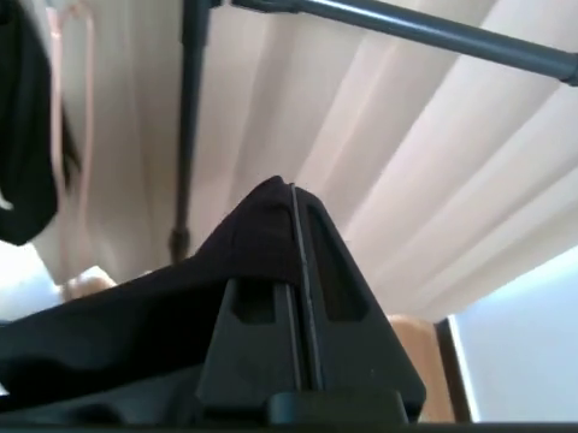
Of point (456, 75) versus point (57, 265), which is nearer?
point (456, 75)

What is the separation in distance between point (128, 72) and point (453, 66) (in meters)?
0.516

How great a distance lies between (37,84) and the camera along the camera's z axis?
567 millimetres

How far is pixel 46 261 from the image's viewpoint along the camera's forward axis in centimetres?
104.8

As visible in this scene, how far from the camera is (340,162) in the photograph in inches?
30.35

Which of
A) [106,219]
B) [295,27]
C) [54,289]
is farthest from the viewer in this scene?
[54,289]

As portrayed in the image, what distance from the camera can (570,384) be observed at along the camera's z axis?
39.36 inches

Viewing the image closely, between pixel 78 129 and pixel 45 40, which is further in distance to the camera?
pixel 78 129

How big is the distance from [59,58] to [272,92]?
35.3 cm

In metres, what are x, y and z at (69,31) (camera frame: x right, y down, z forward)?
(-0.344, -0.290, 0.572)

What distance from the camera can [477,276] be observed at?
117.8 cm

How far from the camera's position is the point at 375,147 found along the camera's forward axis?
28.09 inches

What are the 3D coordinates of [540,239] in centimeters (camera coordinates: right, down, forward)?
(61.1, 5.8, 99.1)

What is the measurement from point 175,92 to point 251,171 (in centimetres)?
23.1

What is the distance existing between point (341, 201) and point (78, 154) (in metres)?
0.560

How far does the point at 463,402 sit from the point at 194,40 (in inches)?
55.84

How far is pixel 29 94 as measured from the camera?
549 mm

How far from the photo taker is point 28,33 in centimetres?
53.0

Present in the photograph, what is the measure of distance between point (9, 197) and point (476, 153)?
79.8cm

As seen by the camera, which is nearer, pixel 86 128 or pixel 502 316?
pixel 86 128

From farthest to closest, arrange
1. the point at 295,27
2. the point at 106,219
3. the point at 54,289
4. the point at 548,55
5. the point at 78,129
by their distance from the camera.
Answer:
the point at 54,289
the point at 106,219
the point at 78,129
the point at 295,27
the point at 548,55

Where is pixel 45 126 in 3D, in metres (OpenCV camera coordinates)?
(-0.409, -0.151, 0.610)

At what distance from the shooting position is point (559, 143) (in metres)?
0.701
